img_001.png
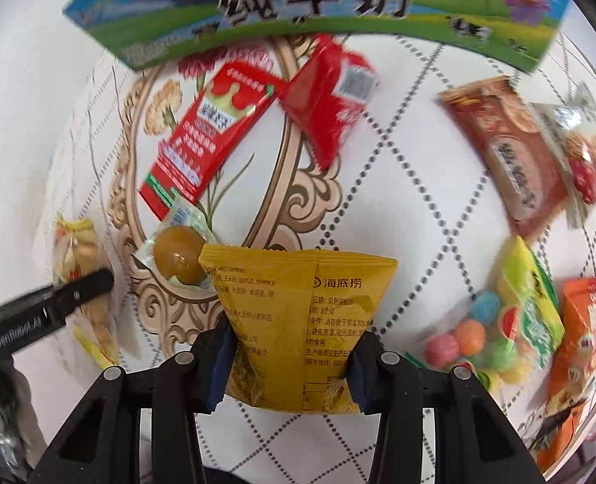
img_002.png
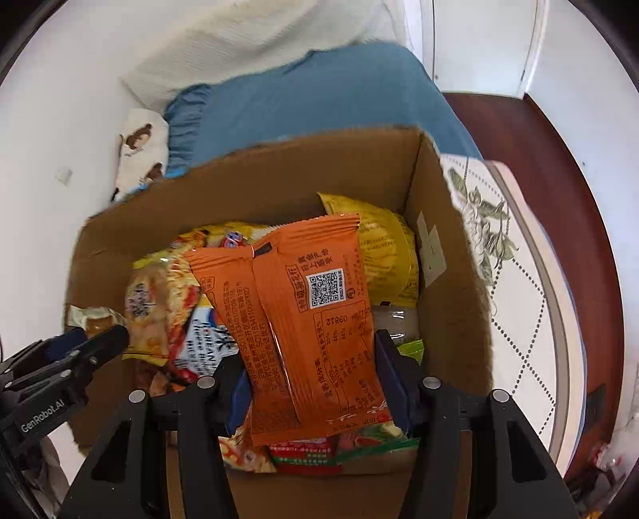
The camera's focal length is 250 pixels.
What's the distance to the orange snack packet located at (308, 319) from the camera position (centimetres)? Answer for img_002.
approximately 9.9 centimeters
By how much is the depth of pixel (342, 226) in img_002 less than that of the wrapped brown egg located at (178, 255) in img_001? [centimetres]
3.8 centimeters
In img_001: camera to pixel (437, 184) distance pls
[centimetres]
approximately 9.8 centimeters
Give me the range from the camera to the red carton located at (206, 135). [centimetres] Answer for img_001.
approximately 14.1 centimeters
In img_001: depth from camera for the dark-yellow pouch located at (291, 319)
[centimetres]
approximately 8.3 centimeters
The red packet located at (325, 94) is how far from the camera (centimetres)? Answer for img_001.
approximately 11.3 centimeters
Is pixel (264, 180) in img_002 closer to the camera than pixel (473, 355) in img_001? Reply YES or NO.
NO
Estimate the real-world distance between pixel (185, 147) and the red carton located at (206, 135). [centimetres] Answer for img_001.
approximately 1.8 centimeters
